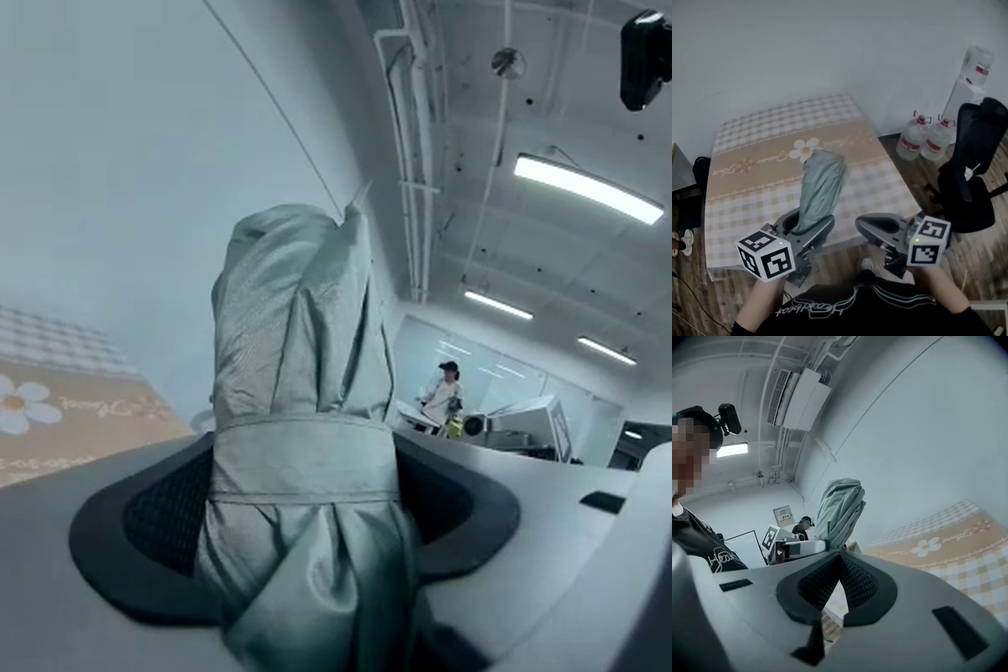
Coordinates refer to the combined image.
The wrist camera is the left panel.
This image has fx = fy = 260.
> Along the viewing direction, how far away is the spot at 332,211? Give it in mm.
2000 millimetres.
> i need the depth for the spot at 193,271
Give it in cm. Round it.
109 centimetres.
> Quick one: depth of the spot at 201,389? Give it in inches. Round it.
58 inches.
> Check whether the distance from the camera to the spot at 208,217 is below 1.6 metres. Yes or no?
Yes.
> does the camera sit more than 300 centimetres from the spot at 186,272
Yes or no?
No.
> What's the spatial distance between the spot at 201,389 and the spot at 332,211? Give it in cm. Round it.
168 centimetres.
